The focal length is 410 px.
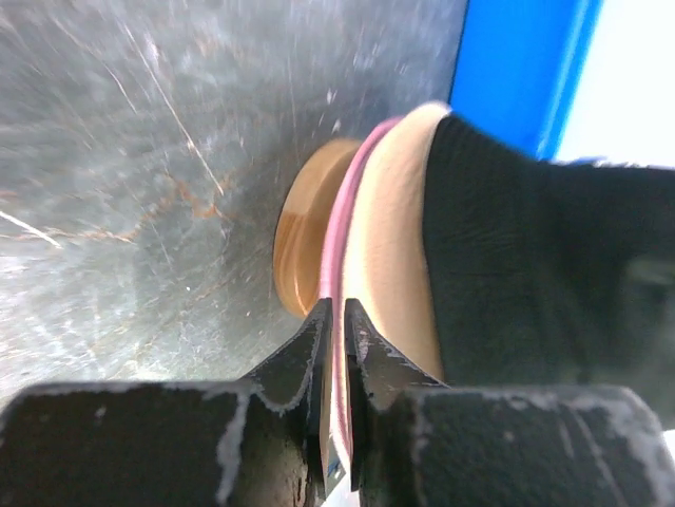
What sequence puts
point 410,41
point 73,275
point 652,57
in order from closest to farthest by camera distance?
1. point 73,275
2. point 410,41
3. point 652,57

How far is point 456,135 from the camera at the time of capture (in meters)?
0.244

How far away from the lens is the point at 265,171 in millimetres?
260

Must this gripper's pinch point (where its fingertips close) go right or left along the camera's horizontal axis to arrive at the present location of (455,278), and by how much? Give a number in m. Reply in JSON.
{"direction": "right", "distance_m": 0.062}

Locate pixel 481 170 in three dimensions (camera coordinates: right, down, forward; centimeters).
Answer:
(7.8, -4.7, 23.4)

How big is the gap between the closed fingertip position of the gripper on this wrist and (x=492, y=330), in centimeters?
10.4

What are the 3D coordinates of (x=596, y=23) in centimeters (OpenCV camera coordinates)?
(39.9, -36.2, 64.3)

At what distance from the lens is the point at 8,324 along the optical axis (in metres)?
0.156

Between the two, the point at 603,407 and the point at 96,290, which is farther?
the point at 96,290

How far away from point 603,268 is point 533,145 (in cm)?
29.4

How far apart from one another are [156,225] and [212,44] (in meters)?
0.093

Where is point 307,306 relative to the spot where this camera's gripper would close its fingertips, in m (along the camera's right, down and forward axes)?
(-0.024, 0.020, 0.149)

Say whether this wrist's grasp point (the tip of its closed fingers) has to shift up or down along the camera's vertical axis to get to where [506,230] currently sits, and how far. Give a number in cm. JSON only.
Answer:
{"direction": "up", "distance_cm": 3.1}

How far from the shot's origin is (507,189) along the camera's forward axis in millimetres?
227

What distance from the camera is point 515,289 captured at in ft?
0.702

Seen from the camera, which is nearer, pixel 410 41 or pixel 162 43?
pixel 162 43

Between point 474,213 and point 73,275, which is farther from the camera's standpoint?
point 474,213

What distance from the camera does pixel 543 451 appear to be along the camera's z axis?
3.1 centimetres

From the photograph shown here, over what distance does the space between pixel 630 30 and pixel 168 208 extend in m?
0.760

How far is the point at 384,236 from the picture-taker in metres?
0.222

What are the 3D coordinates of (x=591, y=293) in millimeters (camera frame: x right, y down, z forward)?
(124, 20, 204)

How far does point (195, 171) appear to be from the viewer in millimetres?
213

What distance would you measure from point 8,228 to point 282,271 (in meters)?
0.167

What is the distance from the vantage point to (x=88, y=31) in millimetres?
152

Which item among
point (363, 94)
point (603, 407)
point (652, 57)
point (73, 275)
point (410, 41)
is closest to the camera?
point (603, 407)

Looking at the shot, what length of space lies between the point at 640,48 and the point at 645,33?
2.0cm

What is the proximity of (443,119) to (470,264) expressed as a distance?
9.4 centimetres
